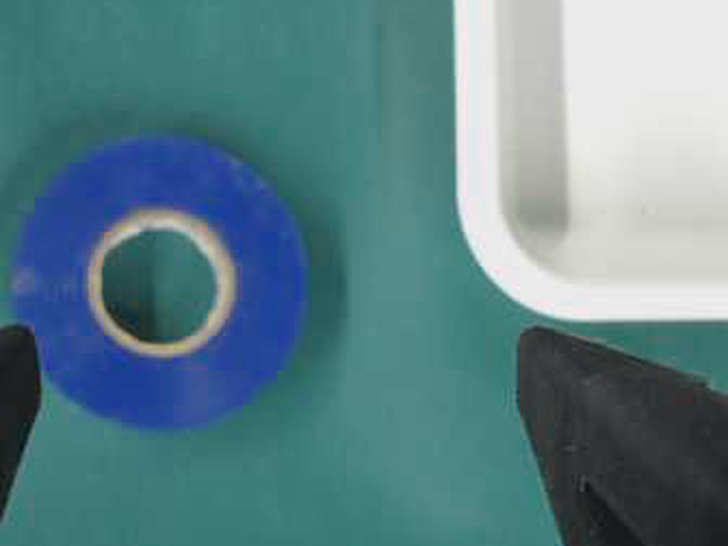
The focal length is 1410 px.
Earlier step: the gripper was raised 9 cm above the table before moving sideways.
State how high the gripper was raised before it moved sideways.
The gripper was raised 9 cm above the table.
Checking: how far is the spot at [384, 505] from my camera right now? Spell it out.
thirty-seven centimetres
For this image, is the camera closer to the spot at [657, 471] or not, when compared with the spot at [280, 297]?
yes
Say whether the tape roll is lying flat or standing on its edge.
The tape roll is lying flat.
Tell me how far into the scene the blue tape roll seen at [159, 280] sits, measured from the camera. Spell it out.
thirty-six centimetres
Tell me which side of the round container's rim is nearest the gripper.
The container is rectangular, not round.
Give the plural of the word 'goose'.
Geese
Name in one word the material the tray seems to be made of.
Plastic
